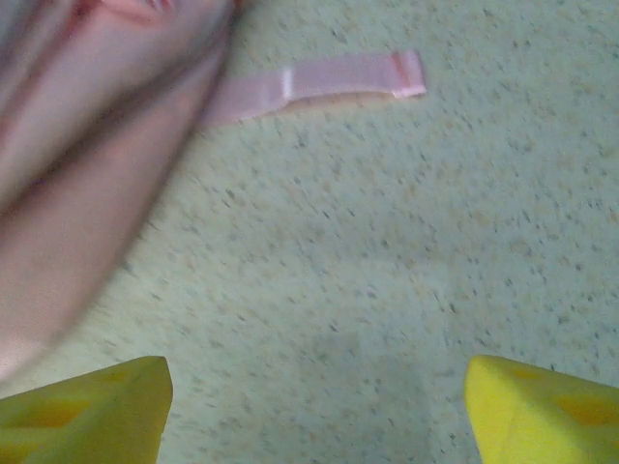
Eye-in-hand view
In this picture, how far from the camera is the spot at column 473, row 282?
16.8 centimetres.

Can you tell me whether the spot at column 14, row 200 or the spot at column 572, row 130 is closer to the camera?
The spot at column 14, row 200.

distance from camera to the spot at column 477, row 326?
16.2 centimetres.

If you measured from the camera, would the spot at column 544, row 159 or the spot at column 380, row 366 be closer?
The spot at column 380, row 366.

